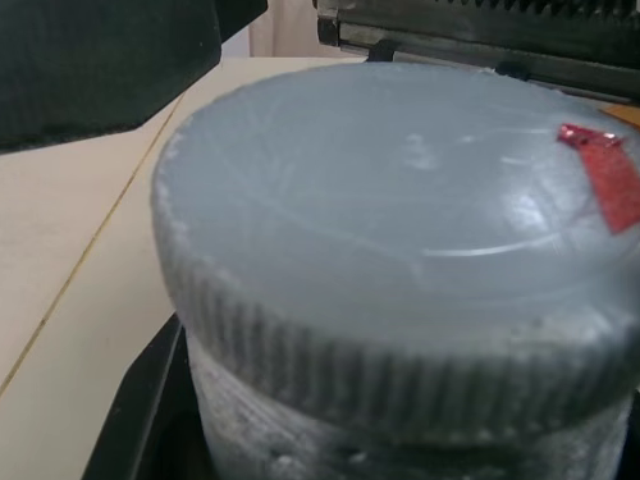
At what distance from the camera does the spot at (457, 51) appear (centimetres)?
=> I'd say 9.8 cm.
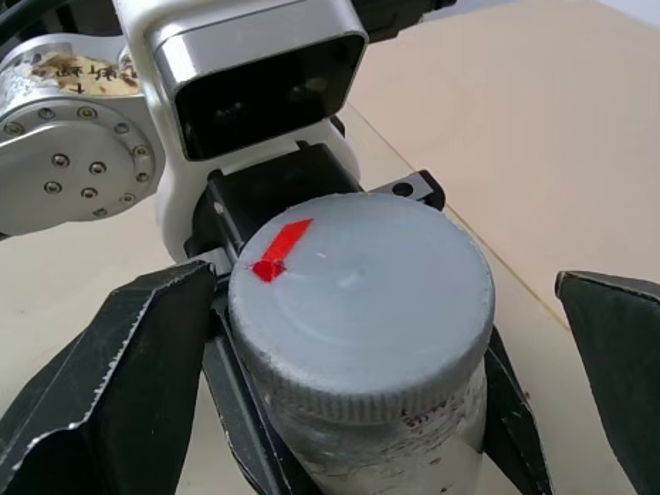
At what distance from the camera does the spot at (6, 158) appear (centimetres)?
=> I'd say 17.9 cm.
